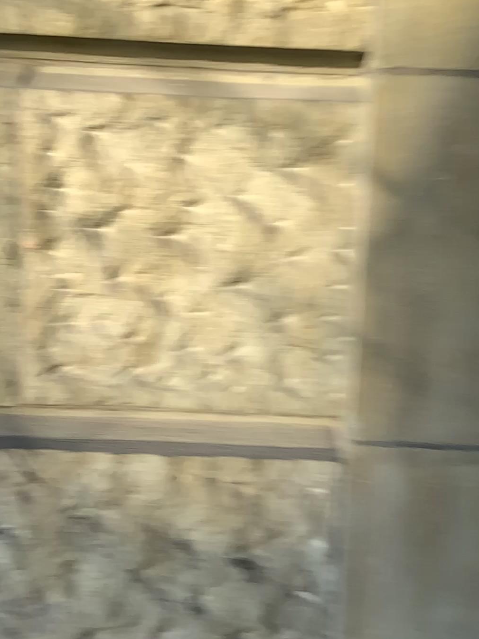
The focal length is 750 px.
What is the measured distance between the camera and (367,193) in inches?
39.8

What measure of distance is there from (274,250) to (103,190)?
248 mm

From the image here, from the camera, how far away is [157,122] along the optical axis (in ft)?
3.28

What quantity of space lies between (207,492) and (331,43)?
0.65 m

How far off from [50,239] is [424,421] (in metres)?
0.58

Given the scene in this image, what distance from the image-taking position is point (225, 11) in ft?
3.16

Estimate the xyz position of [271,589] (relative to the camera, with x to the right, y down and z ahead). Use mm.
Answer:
(48, 400, 1159)

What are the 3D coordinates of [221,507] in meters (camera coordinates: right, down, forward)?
(-0.03, 0.27, 1.13)

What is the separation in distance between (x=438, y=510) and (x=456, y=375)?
0.66ft

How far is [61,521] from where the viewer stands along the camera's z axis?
45.1 inches

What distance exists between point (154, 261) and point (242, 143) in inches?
8.0

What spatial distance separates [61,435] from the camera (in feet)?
3.75

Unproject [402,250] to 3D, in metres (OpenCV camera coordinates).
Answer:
(0.22, -0.09, 1.01)

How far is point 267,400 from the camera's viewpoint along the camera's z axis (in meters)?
1.09

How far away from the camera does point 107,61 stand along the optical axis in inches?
40.6

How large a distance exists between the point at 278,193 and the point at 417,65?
0.81ft

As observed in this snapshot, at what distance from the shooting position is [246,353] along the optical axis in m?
1.08

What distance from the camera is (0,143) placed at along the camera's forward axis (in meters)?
1.00
